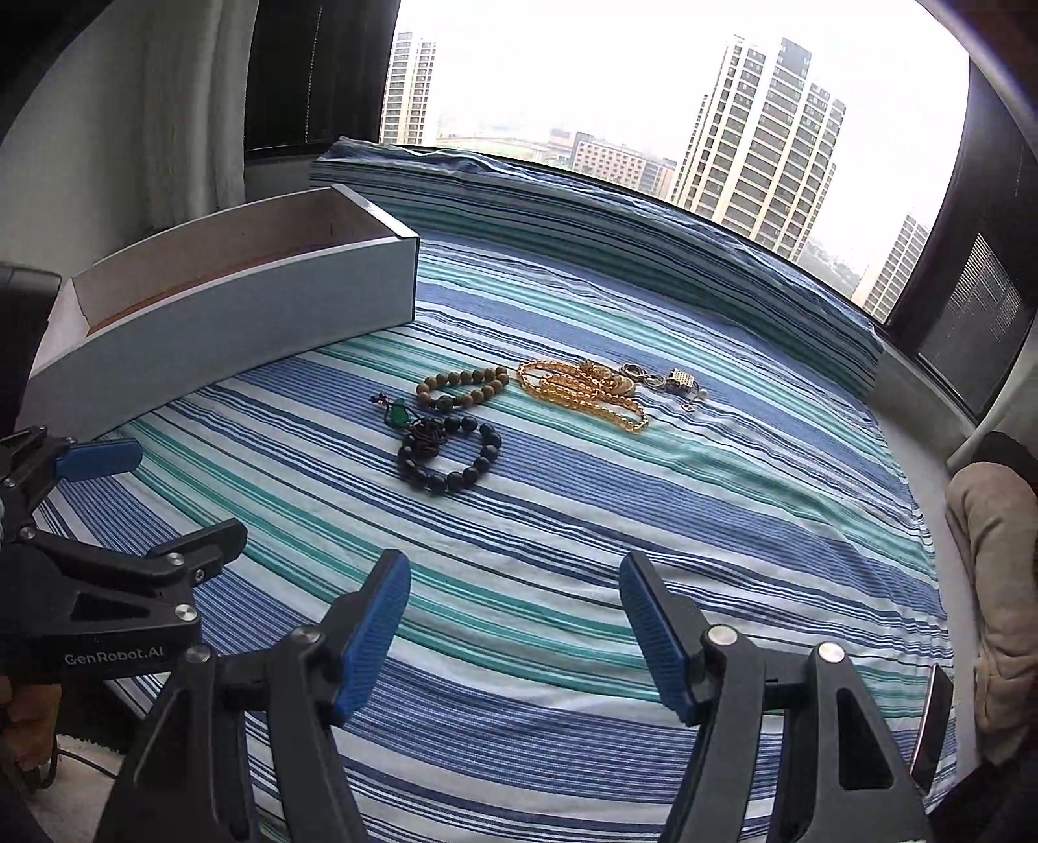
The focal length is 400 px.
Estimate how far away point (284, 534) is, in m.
0.22
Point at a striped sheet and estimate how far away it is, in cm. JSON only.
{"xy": [513, 718], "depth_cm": 17.6}
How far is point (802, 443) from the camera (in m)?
0.39
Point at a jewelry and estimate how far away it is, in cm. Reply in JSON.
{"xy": [495, 379], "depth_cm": 35.1}
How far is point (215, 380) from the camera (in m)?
0.29
